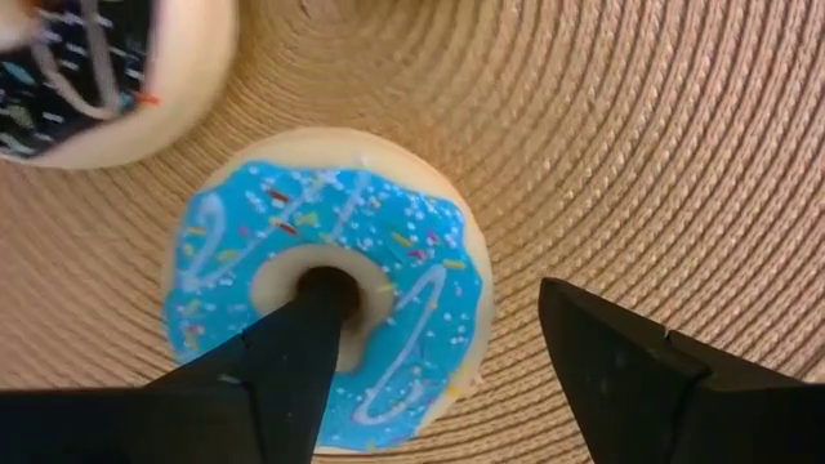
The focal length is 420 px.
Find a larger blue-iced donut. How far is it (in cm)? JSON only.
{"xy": [386, 232], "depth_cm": 8.8}
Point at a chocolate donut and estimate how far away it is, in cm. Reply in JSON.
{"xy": [77, 77], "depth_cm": 8.4}
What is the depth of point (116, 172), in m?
0.12
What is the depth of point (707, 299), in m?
0.12
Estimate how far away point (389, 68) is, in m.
0.11
